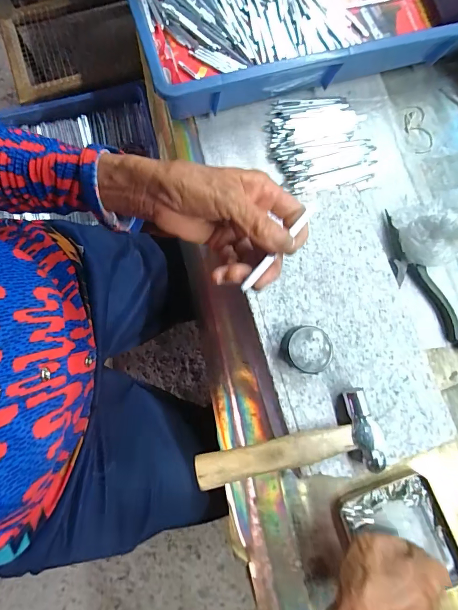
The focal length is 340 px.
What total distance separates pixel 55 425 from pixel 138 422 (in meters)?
0.143

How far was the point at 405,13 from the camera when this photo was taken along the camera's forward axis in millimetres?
445

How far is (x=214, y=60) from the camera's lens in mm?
407

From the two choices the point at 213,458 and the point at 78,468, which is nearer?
the point at 213,458

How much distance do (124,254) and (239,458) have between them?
0.277 metres

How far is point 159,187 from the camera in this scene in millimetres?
218

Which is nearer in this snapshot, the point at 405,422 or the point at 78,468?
the point at 405,422

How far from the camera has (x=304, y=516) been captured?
15.90 inches

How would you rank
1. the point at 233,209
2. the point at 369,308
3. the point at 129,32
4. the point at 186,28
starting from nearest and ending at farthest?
the point at 233,209, the point at 369,308, the point at 186,28, the point at 129,32

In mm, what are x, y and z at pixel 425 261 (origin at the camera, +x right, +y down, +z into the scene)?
(215, -56, 412)

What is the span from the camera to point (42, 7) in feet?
2.056

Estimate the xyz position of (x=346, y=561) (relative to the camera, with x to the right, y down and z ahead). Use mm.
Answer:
(94, 210, 354)

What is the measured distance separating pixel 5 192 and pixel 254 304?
0.804 feet

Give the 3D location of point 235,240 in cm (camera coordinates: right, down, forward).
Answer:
(0.3, -5.2, 25.9)

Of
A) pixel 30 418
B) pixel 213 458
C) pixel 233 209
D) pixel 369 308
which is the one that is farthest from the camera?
pixel 369 308

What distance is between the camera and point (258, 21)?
415mm

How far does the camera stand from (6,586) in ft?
2.764

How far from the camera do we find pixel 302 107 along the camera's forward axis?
16.60 inches

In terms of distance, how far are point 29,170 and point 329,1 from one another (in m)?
0.477

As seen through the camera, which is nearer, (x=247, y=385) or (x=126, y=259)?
(x=247, y=385)

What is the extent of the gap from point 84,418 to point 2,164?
274 mm

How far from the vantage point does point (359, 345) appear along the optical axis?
339 millimetres

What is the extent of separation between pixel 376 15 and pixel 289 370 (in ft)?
1.641
